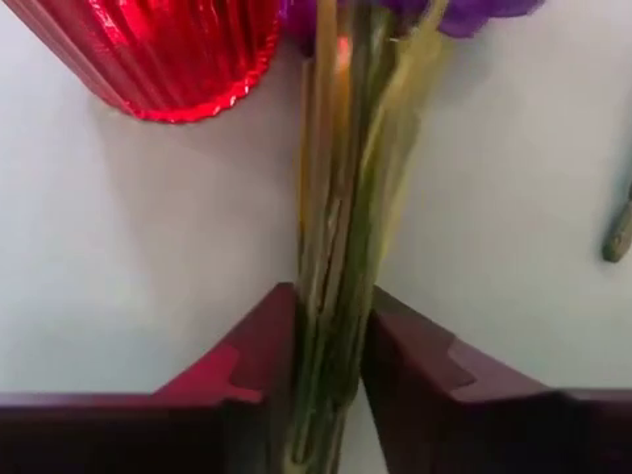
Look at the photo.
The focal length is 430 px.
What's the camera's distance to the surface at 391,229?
11.6 cm
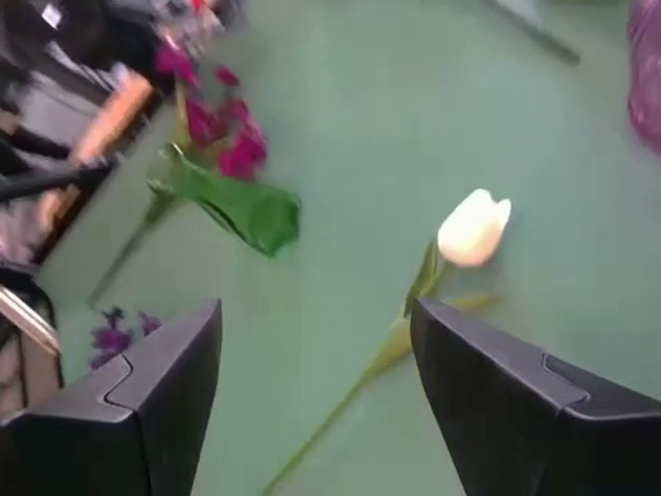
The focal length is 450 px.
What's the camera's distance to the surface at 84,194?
60.6 cm
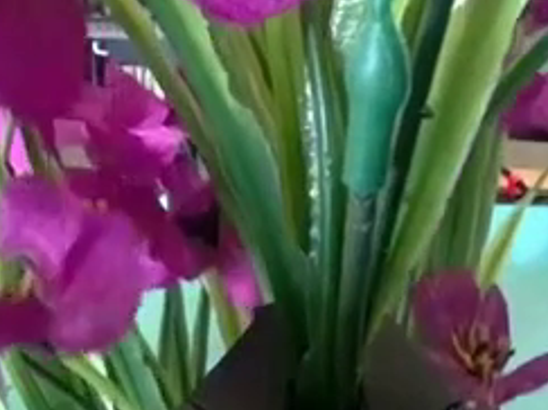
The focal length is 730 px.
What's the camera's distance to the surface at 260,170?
9.3 cm
